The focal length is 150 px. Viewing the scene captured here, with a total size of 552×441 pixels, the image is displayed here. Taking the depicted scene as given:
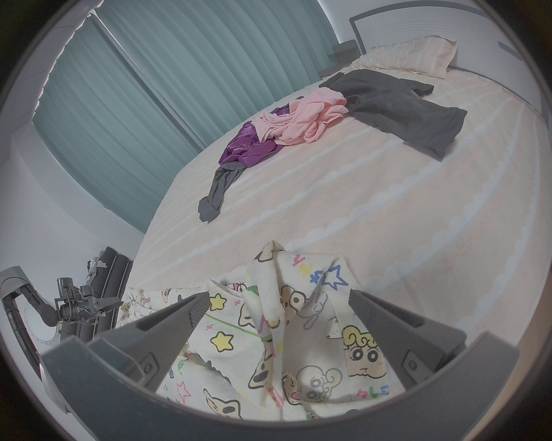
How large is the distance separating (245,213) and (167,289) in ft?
0.72

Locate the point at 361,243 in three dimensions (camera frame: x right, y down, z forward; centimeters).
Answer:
(8.7, 2.3, 13.8)

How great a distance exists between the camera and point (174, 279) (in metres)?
0.26

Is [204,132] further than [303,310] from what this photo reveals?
Yes

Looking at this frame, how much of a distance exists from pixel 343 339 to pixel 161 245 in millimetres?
521

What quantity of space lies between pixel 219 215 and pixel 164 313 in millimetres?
269

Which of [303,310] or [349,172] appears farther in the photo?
[349,172]

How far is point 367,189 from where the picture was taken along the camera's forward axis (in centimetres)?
16.9

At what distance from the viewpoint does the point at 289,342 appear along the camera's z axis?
0.12 metres

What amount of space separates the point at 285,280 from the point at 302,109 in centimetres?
34.5

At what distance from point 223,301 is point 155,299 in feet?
0.77

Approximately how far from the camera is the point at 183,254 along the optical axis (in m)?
0.30

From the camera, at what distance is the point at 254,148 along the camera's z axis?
1.135 feet

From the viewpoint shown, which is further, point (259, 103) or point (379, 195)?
point (259, 103)

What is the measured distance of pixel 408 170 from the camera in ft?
0.49

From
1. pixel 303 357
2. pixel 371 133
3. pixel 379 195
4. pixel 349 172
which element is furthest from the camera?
pixel 371 133

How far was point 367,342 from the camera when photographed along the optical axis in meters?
0.09

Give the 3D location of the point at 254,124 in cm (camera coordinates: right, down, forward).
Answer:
(-6.1, -28.4, 38.9)

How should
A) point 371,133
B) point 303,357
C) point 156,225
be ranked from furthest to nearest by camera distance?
point 156,225
point 371,133
point 303,357

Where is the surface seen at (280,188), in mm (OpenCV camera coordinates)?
(9, -57, 258)

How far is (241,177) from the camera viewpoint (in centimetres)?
36.6

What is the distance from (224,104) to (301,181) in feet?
4.63

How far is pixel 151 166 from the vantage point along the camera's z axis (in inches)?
50.61
